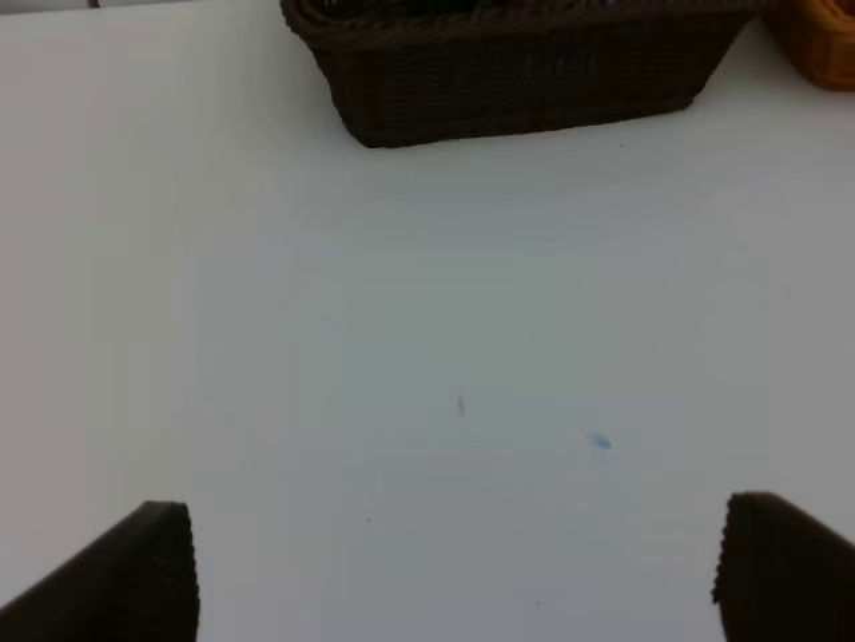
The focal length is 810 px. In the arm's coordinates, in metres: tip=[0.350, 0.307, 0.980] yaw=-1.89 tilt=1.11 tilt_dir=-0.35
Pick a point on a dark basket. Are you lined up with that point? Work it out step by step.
Dark basket: pixel (521, 79)
Where the gripper would land, going straight down: below the image
Gap right in the image: about 0.066 m
Gap up in the image: about 0.394 m
Image right, in the arm's axes = (cos(yaw), sin(yaw)) = (cos(-1.89), sin(-1.89)) = (-0.314, -0.949)
Image up, in the arm's axes = (-sin(yaw), cos(yaw)) = (0.949, -0.314)
Move = gap right * image right + gap up * image up = 0.066 * (-0.314, -0.949) + 0.394 * (0.949, -0.314) = (0.353, -0.186) m
New position = tip + move = (0.350, 0.307) + (0.353, -0.186) = (0.703, 0.121) m
Length of the move = sqrt(0.353^2 + (-0.186)^2) = 0.399 m
Lined up (within 0.02 m)? 0.399 >= 0.02, so no
